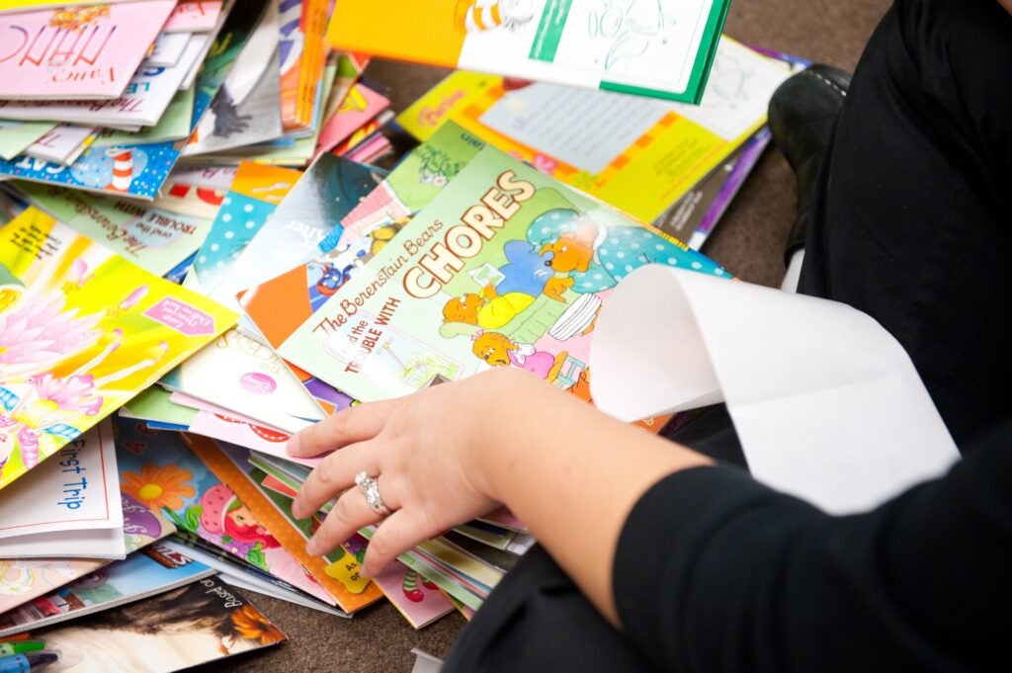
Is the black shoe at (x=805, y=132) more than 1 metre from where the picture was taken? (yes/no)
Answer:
No.
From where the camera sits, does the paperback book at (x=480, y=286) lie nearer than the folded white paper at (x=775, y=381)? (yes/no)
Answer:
No.
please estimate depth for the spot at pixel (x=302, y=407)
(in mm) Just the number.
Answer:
713
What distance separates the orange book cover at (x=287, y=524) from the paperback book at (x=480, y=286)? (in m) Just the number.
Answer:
0.165
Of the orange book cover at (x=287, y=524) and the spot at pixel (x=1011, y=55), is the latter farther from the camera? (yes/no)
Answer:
No.
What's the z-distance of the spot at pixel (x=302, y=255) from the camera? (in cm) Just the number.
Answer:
77.0
